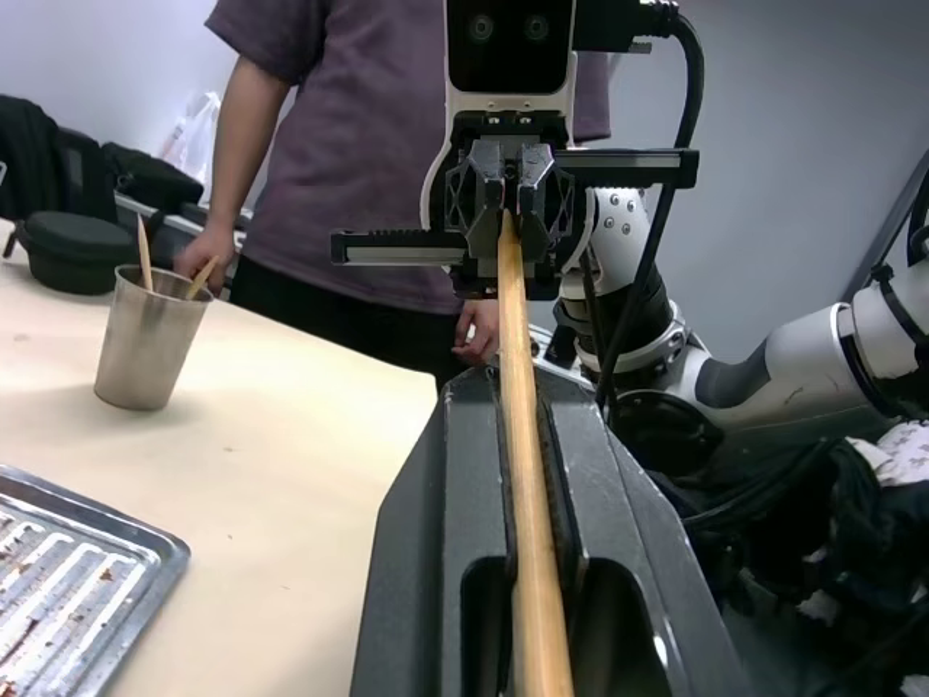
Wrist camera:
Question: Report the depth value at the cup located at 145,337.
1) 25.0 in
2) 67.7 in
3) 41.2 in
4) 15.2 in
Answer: 4)

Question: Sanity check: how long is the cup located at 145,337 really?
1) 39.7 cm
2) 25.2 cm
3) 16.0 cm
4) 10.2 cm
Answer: 4)

